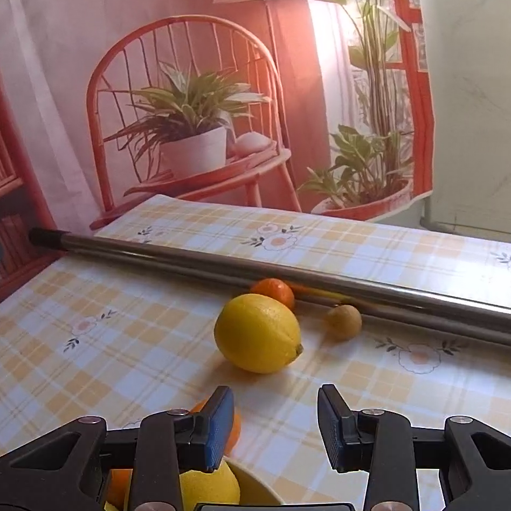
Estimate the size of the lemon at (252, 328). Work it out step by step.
Actual size ≈ 6.0 cm
Opposite edges: (227, 303), (288, 364)
Size in pixels = √((288 − 227)² + (364 − 303)²) = 86 px
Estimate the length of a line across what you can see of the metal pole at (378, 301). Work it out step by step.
Actual size ≈ 2.7 cm
Opposite edges: (375, 317), (383, 283)
Size in pixels = √((383 − 375)² + (317 − 283)²) = 35 px
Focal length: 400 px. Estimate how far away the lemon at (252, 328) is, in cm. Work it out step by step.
Distance from the camera = focal length × actual size ÷ size in pixels = 400 × 6.0 ÷ 86 = 27.9 cm
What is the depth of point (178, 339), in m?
0.342
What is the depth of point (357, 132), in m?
0.929
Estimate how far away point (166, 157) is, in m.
0.741
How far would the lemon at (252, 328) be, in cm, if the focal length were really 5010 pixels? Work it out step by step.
Distance from the camera = focal length × actual size ÷ size in pixels = 5010 × 6.0 ÷ 86 = 349.5 cm
